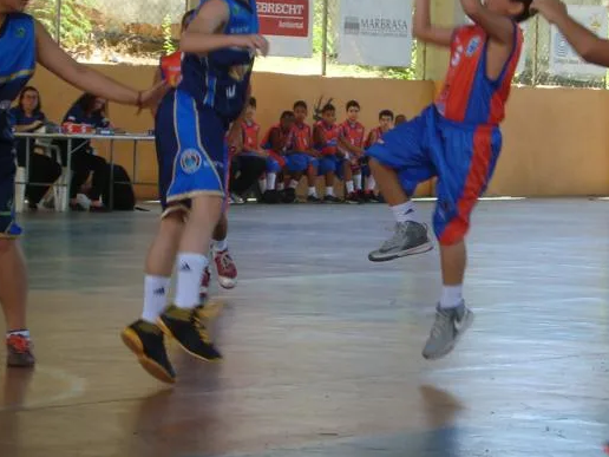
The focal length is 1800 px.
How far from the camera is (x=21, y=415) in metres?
6.57

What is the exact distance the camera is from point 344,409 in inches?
273

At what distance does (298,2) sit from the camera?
2675cm

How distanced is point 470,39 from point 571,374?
5.71 feet

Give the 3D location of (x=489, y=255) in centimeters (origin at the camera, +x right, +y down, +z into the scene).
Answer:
(160, 23, 1556)

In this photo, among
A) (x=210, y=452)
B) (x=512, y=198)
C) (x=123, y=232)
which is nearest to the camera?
(x=210, y=452)

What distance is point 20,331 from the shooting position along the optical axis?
25.9ft

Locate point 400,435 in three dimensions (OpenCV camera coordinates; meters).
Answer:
(0.34, 0.73, 6.38)

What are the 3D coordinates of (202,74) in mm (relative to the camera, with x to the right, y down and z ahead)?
(-445, -668, 7815)

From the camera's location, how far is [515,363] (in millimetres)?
8400

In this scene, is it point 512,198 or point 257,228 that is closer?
point 257,228

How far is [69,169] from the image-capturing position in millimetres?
21066

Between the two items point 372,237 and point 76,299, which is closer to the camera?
point 76,299

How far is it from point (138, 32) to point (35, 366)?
18.4 m

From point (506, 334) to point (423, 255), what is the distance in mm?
5716

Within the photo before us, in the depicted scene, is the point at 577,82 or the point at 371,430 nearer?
the point at 371,430

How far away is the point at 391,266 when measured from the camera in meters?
13.9

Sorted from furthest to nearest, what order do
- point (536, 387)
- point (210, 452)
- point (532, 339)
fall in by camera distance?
point (532, 339) → point (536, 387) → point (210, 452)

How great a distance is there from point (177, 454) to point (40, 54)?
258cm

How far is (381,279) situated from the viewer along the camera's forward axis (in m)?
12.8

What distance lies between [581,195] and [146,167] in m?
10.4

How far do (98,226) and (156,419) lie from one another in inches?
463

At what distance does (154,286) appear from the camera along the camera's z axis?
310 inches
